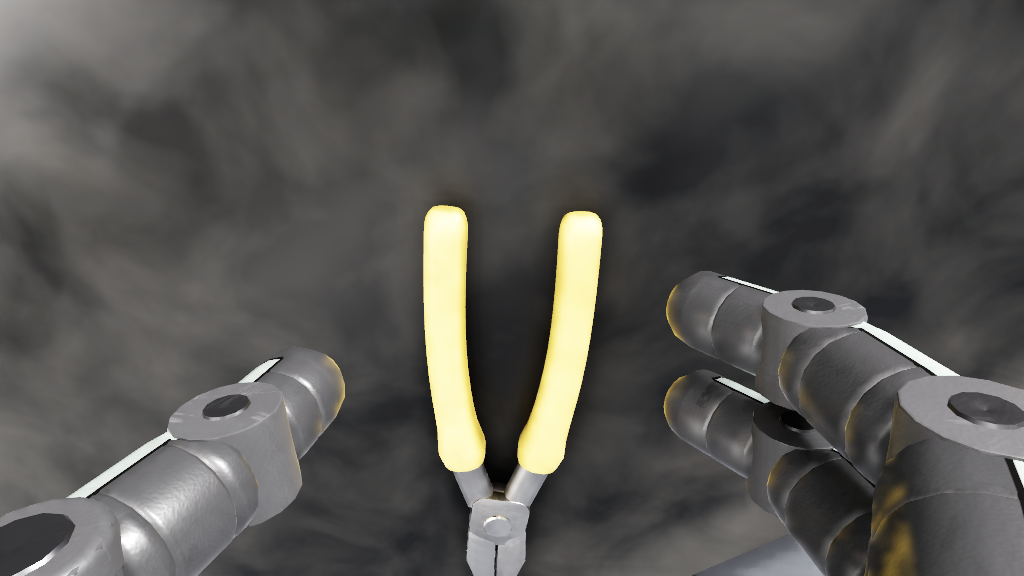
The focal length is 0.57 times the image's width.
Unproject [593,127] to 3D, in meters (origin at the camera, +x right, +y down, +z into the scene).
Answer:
(0.023, -0.046, 0.170)

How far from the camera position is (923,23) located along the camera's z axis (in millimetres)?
158

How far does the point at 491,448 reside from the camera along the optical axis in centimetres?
23.4

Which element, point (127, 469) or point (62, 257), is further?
point (62, 257)

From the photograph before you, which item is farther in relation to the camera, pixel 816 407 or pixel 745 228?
pixel 745 228

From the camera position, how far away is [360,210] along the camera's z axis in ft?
0.60

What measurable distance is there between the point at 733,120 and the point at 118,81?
17.2 cm

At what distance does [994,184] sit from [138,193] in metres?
0.26

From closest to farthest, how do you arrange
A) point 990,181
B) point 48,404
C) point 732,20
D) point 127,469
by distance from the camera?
point 127,469 → point 732,20 → point 990,181 → point 48,404

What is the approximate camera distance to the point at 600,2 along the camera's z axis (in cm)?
15.4

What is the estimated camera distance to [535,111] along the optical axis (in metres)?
0.17

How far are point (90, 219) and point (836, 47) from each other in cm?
22.3

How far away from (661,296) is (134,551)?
0.16 metres

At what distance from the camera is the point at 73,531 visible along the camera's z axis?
7.4cm

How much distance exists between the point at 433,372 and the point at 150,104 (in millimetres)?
114

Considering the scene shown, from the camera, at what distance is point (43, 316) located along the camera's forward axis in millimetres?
200

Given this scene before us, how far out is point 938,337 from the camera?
0.21 m

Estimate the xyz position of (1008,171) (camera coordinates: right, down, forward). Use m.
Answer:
(0.150, -0.035, 0.179)

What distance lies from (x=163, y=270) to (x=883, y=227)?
23.1cm

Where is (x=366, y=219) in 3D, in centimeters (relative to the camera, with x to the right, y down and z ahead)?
(-4.5, -2.1, 18.4)

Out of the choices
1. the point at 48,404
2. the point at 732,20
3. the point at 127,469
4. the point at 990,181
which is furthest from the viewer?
the point at 48,404

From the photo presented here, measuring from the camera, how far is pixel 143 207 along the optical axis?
0.593 ft
